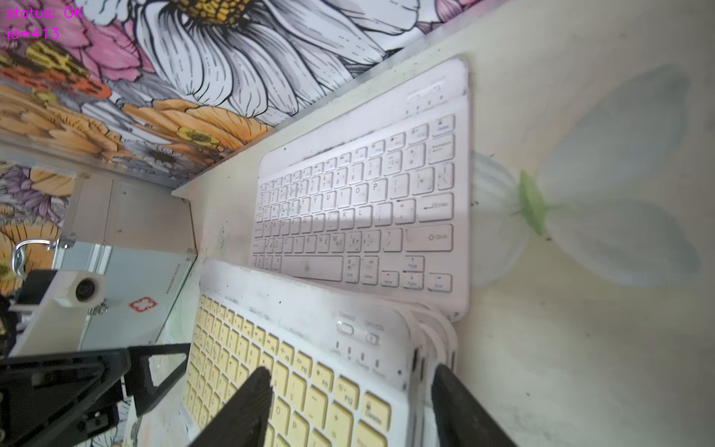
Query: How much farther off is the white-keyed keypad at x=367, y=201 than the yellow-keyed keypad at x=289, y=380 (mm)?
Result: About 43mm.
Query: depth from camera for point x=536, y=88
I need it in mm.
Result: About 133mm.
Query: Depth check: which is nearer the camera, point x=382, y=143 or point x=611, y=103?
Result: Point x=611, y=103.
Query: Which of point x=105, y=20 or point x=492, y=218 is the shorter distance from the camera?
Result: Point x=492, y=218.
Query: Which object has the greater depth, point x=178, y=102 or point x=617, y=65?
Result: Point x=178, y=102.
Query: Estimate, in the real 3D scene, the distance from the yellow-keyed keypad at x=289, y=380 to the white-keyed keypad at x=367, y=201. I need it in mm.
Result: About 125mm.
